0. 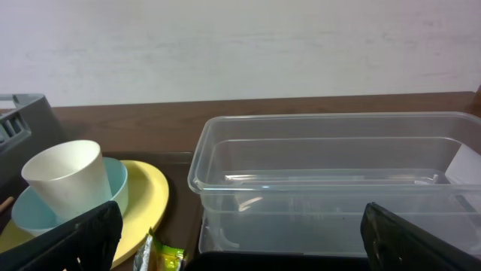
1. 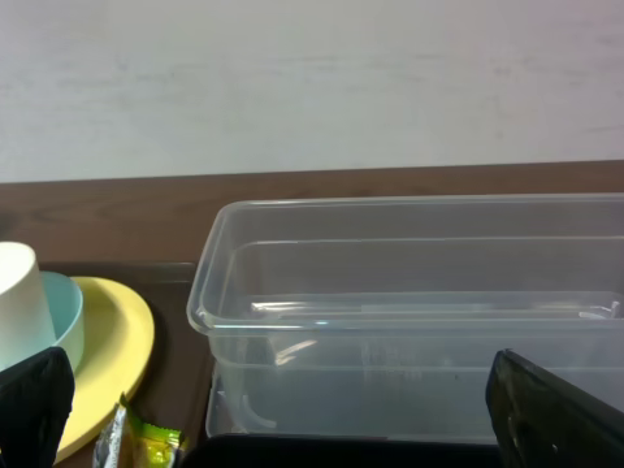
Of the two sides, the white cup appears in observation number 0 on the left.
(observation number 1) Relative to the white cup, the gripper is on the right.
